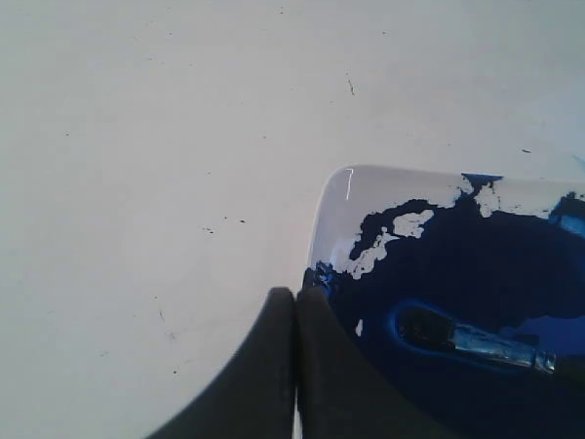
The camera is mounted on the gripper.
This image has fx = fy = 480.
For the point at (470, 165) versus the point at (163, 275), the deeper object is the point at (470, 165).
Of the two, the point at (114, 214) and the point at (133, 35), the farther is the point at (133, 35).
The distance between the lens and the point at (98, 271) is 29 centimetres.
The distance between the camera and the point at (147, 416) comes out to 24 centimetres.
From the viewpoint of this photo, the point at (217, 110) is 42 centimetres away.
